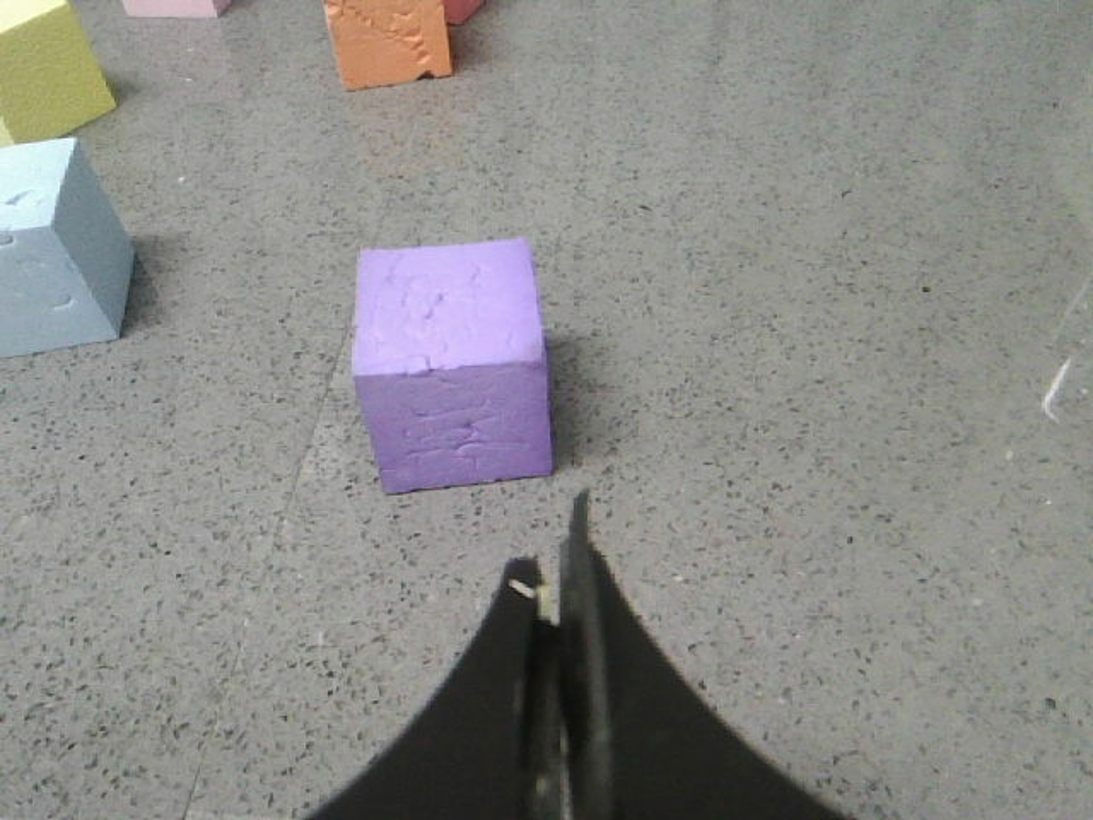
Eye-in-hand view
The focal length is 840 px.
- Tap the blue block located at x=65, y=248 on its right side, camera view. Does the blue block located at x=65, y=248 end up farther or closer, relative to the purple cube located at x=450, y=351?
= farther
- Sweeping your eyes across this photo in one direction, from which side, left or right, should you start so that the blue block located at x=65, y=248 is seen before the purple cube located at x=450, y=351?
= left
